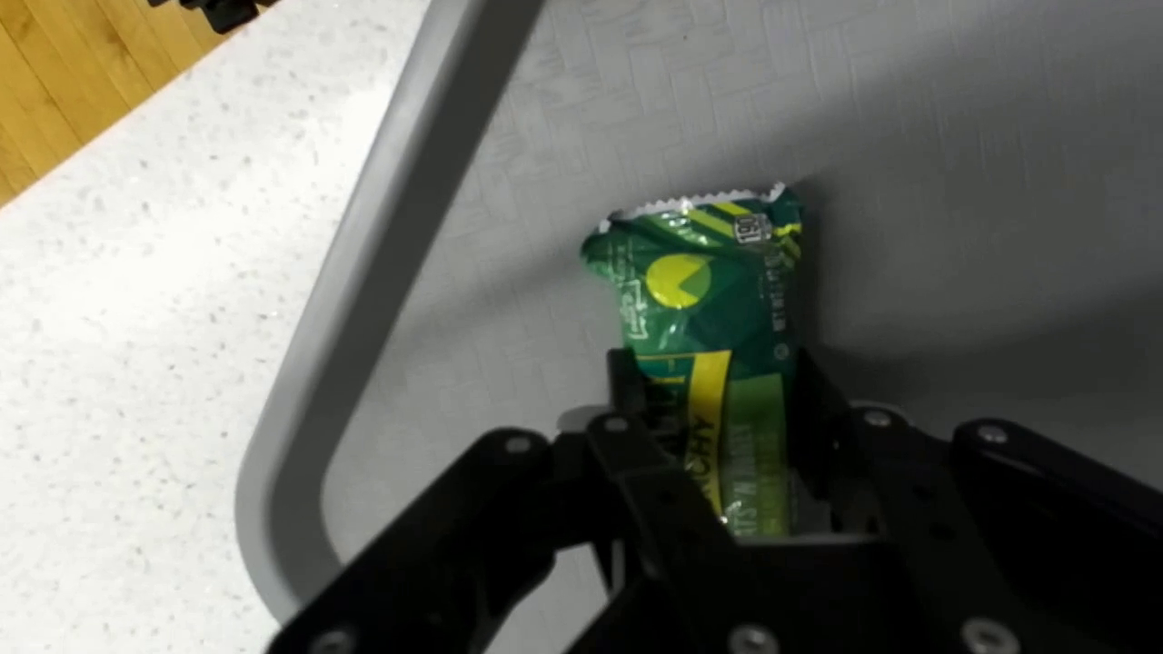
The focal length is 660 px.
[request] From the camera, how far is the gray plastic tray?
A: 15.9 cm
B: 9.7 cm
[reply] A: 15.9 cm
